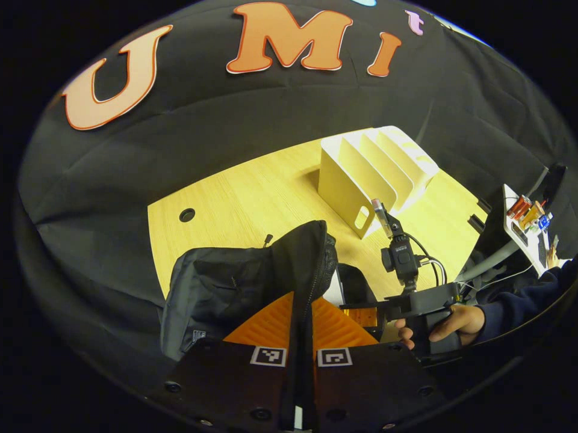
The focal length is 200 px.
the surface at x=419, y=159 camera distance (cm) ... 49
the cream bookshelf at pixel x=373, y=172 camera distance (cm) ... 45
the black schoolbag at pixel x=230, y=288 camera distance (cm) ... 36
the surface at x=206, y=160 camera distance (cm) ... 58
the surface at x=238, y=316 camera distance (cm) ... 32
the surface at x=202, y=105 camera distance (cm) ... 40
